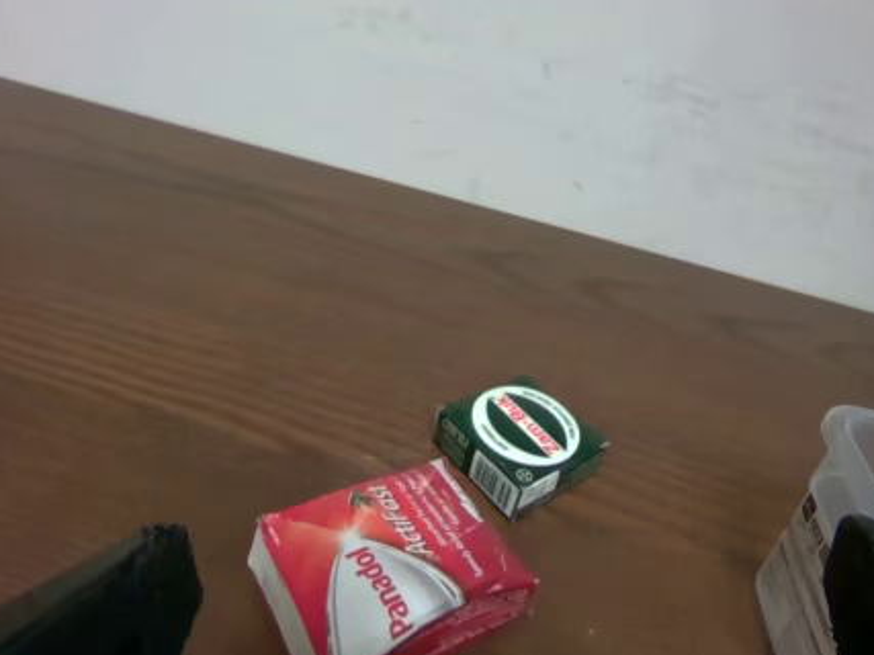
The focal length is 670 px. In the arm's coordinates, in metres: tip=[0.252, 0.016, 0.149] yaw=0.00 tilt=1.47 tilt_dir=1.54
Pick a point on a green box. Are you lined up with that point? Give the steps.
Green box: at (516, 441)
Where the gripper would land if lowered straight down: below the image
Offset right in the image ≈ 0.044 m
Offset up in the image ≈ 0.180 m
Image right, in the arm's axes = (cos(yaw), sin(yaw)) = (cos(0.00), sin(0.00)) = (1.000, 0.000)
Image up, in the arm's axes = (-sin(yaw), cos(yaw)) = (0.000, 1.000)
Move = offset right × image right + offset up × image up = 0.044 × (1.000, 0.000) + 0.180 × (0.000, 1.000) = (0.044, 0.180) m
New position = tip + move = (0.252, 0.016) + (0.044, 0.180) = (0.296, 0.196) m
Length of the move = √(0.044² + 0.180²) = 0.185 m
Lined up (within 0.02 m)? 0.185 ≥ 0.02, so no
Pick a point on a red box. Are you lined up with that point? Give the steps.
Red box: at (394, 576)
Where the gripper would land if lowered straight down: below the image
Offset right in the image ≈ -0.005 m
Offset up in the image ≈ 0.086 m
Image right, in the arm's axes = (cos(yaw), sin(yaw)) = (cos(0.00), sin(0.00)) = (1.000, 0.000)
Image up, in the arm's axes = (-sin(yaw), cos(yaw)) = (0.000, 1.000)
Move = offset right × image right + offset up × image up = -0.005 × (1.000, 0.000) + 0.086 × (0.000, 1.000) = (-0.005, 0.086) m
New position = tip + move = (0.252, 0.016) + (-0.005, 0.086) = (0.247, 0.102) m
Length of the move = √((-0.005)² + 0.086²) = 0.086 m
Lined up (within 0.02 m)? 0.086 ≥ 0.02, so no
